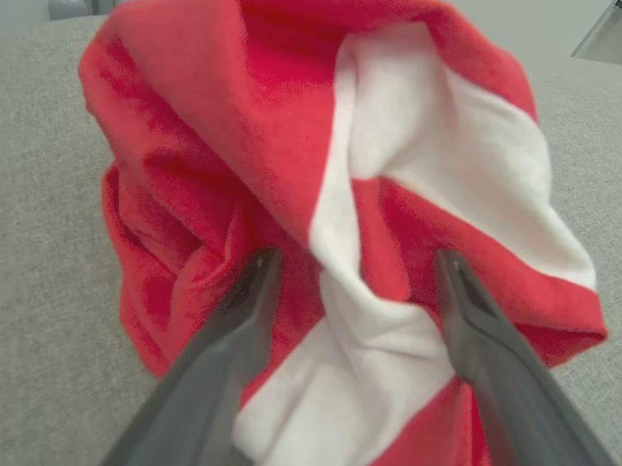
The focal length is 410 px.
the point at column 449, row 293-the point at column 151, row 348 closer to camera: point at column 449, row 293
the point at column 62, row 31 depth estimate (millimetres): 243
the point at column 62, row 244 camera distance (millimetres): 156
camera-to-point at column 406, row 114 distance (millimetres): 97
range to the point at column 154, row 293 (millimetres): 117
camera range to the point at column 165, row 56 (millimetres): 90
